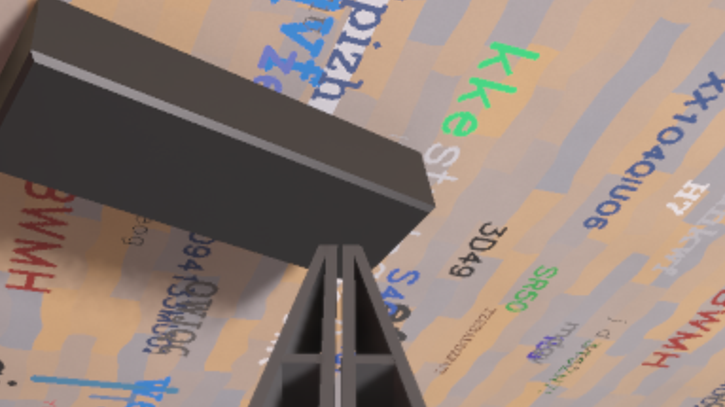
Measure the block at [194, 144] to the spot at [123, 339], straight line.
10.7 cm
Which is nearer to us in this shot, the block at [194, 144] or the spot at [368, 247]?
The block at [194, 144]
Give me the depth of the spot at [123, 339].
26.9 cm
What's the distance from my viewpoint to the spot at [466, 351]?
30.2 cm
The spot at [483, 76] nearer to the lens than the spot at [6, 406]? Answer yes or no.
Yes
